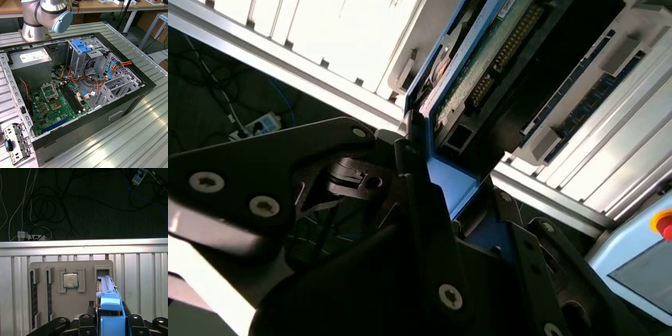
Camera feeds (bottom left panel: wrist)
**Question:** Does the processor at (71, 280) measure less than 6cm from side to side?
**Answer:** Yes

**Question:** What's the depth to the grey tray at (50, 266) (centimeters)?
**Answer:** Approximately 34.1cm

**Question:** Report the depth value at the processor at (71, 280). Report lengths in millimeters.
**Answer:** Approximately 332mm

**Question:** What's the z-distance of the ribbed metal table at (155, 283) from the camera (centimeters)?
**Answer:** Approximately 35.8cm

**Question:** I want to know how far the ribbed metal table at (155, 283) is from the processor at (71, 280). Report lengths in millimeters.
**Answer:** Approximately 215mm

